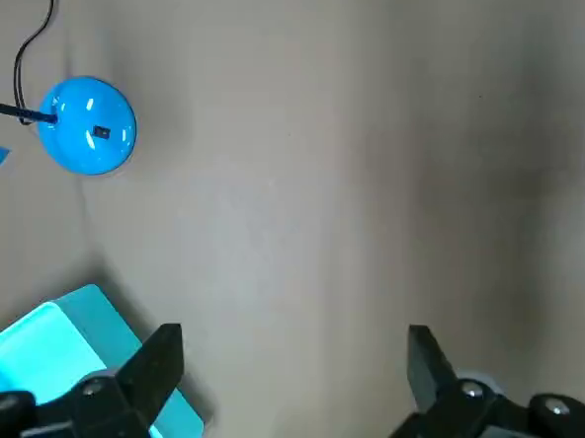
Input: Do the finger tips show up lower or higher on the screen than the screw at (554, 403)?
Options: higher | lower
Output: higher
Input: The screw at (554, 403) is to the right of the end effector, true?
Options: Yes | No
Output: Yes
